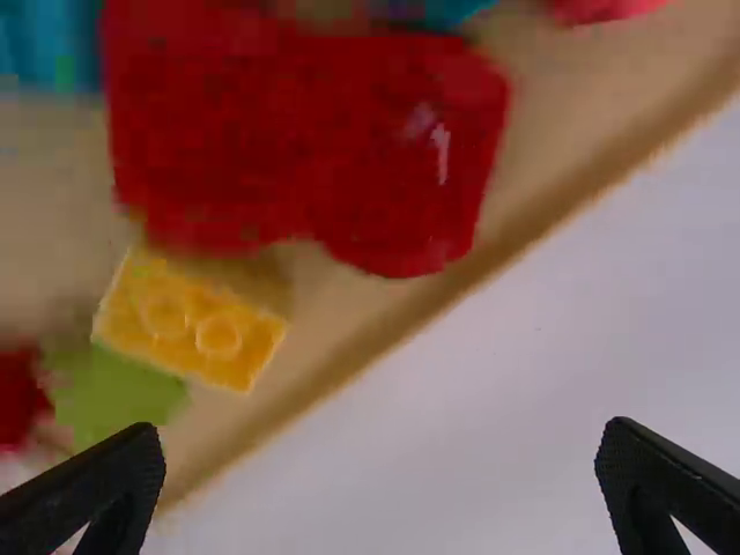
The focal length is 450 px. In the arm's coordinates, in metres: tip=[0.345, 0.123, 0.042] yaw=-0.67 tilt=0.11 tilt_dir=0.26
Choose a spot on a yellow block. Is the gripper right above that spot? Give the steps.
Yellow block: at (191, 323)
Where the gripper would land: (369, 313)
Offset right in the picture ≈ -0.053 m
Offset up in the picture ≈ 0.008 m, ignoring height (the point only appears below the landing spot because of the viewpoint)
Picture right, in the arm's axes = (cos(yaw), sin(yaw)) = (cos(-0.67), sin(-0.67)) = (0.784, -0.621)
Picture up, in the arm's axes = (-sin(yaw), cos(yaw)) = (0.621, 0.784)
Move = offset right × picture right + offset up × picture up = -0.053 × (0.784, -0.621) + 0.008 × (0.621, 0.784) = (-0.037, 0.039) m
New position = tip + move = (0.345, 0.123) + (-0.037, 0.039) = (0.308, 0.162) m
Length of the move = √((-0.037)² + 0.039²) = 0.054 m
Lined up (within 0.02 m)? 0.054 ≥ 0.02, so no
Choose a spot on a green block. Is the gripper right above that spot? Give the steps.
Green block: at (110, 397)
Where the gripper would land: (369, 313)
Offset right in the picture ≈ -0.082 m
Offset up in the picture ≈ -0.016 m
Picture right, in the arm's axes = (cos(yaw), sin(yaw)) = (cos(-0.67), sin(-0.67)) = (0.784, -0.621)
Picture up, in the arm's axes = (-sin(yaw), cos(yaw)) = (0.621, 0.784)
Move = offset right × picture right + offset up × picture up = -0.082 × (0.784, -0.621) + (-0.016) × (0.621, 0.784) = (-0.074, 0.038) m
New position = tip + move = (0.345, 0.123) + (-0.074, 0.038) = (0.271, 0.161) m
Length of the move = √((-0.074)² + 0.038²) = 0.083 m
Lined up (within 0.02 m)? 0.083 ≥ 0.02, so no
